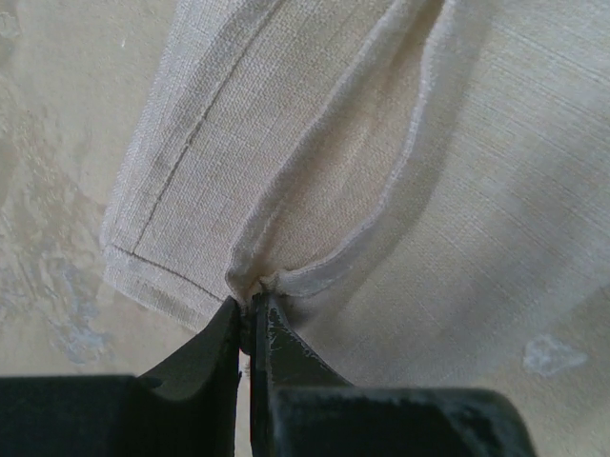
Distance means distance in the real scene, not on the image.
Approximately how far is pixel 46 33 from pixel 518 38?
16.2cm

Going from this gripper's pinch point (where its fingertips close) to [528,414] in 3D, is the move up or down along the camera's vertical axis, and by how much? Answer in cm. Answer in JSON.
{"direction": "down", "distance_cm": 3.8}

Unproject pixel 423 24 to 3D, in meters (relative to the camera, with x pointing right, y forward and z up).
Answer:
(0.031, 0.111, 0.054)

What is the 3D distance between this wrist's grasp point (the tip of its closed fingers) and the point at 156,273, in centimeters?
4.3

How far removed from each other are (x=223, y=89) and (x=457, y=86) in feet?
0.222

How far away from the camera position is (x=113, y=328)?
0.199 metres

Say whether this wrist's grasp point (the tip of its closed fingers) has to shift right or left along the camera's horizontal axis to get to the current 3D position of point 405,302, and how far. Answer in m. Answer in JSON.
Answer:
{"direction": "right", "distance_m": 0.052}

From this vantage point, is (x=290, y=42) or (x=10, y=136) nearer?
(x=290, y=42)

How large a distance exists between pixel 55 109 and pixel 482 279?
17.3 cm

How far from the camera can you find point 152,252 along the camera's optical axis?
0.156m

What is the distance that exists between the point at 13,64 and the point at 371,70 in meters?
0.148

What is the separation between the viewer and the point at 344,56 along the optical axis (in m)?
0.117

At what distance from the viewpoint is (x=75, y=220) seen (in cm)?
18.1

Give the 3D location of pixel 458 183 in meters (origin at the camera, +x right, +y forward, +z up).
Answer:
(0.045, 0.123, 0.013)

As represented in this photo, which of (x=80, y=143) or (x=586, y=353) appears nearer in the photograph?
(x=586, y=353)

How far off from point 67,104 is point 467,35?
147 millimetres

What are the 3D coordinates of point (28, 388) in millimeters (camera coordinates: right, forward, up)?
(-23, 32, -13)

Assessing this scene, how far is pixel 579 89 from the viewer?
4.14 inches

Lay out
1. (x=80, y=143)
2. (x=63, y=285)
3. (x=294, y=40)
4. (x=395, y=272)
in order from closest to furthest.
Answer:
1. (x=294, y=40)
2. (x=395, y=272)
3. (x=80, y=143)
4. (x=63, y=285)

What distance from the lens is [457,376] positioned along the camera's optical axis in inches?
5.74

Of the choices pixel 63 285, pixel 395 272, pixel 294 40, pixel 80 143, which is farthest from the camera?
pixel 63 285

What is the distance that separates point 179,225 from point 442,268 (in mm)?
92

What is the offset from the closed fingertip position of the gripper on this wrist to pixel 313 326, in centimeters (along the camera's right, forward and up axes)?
(2.1, 1.0, -1.1)

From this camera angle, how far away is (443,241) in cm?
13.0

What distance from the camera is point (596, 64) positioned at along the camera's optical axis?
102 millimetres

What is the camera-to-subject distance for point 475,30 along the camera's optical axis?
0.351 feet

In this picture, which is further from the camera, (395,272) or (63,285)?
(63,285)
